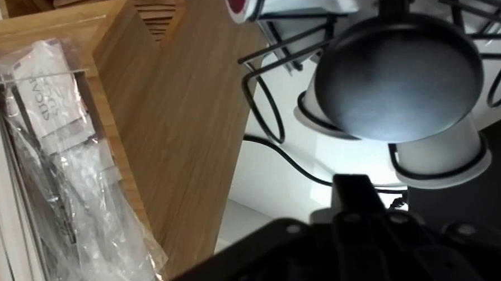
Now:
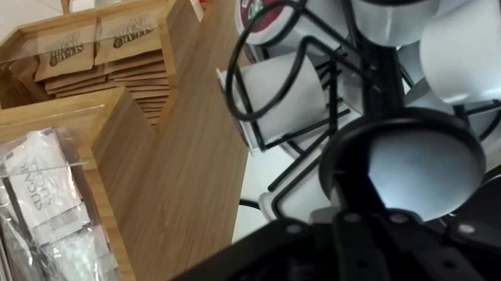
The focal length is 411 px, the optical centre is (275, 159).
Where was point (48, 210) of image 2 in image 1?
[55, 120]
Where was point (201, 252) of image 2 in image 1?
[204, 173]
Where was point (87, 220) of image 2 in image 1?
[92, 131]
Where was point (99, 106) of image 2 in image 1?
[102, 17]
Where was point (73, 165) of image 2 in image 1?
[76, 72]
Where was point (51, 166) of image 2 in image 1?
[55, 72]
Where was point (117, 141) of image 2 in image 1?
[119, 51]
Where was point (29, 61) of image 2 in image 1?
out of view
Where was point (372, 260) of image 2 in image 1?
on the gripper
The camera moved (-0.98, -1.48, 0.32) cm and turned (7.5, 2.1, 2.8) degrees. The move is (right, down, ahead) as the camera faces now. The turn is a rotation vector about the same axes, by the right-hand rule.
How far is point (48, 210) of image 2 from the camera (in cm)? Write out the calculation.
In image 1: (55, 120)
Lens distortion: small
Without the rotation = (55, 120) rotated by (-7.5, -2.1, -2.8) degrees = (35, 185)
Parallax in y = 185 - 210 = -25 px
Pixels from centre = 185 - 159 = 26 px
Depth = (focal length · move down - pixels from centre · move ahead) / parallax = (411 · (-1.48) - 26 · 0.32) / (-25) = (-608.28 - 8.32) / (-25) = -616.6 / (-25) = 24.7 cm
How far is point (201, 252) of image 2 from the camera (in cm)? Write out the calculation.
In image 1: (204, 173)
Lens distortion: small
Without the rotation = (204, 173) rotated by (-7.5, -2.1, -2.8) degrees = (189, 232)
Parallax in y = 232 - 252 = -20 px
Pixels from centre = 232 - 159 = 73 px
Depth = (focal length · move down - pixels from centre · move ahead) / parallax = (411 · (-1.48) - 73 · 0.32) / (-20) = (-608.28 - 23.36) / (-20) = -631.64 / (-20) = 31.6 cm
